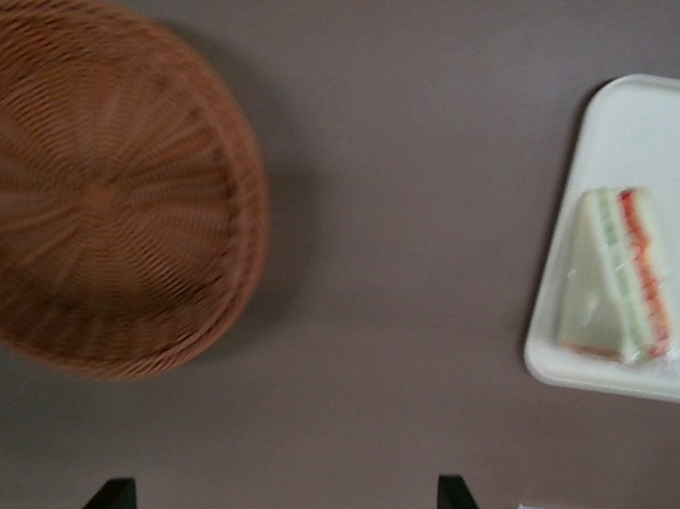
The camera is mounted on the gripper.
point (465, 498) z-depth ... 13.5 cm
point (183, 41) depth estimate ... 42.9 cm
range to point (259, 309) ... 48.3 cm
